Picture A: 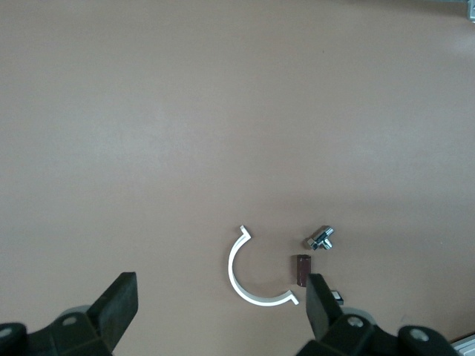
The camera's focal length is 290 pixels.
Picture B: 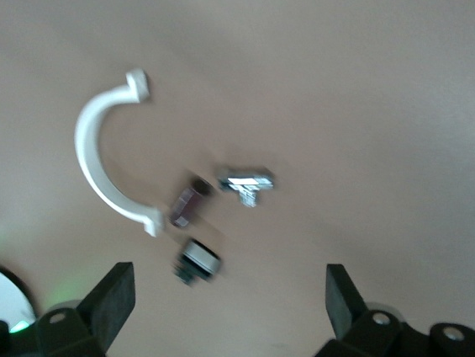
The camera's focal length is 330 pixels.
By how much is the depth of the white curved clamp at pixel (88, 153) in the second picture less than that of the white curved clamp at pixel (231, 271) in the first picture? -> 0.195 m
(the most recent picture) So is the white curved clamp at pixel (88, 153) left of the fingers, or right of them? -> Left
